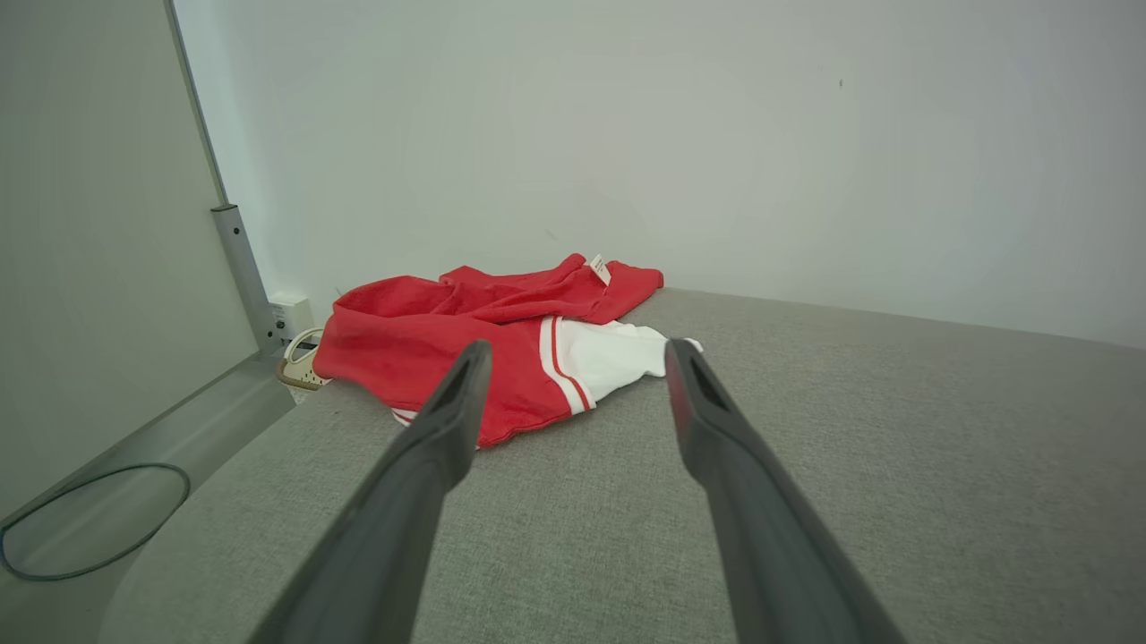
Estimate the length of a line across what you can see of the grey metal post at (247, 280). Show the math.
Actual span: about 29.8 cm
Edge pixels: (223, 206), (271, 353)
Span in the image = sqrt((271 - 223)^2 + (353 - 206)^2) = 155 px
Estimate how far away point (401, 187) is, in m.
0.730
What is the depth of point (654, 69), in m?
0.568
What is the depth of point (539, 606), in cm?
19.2
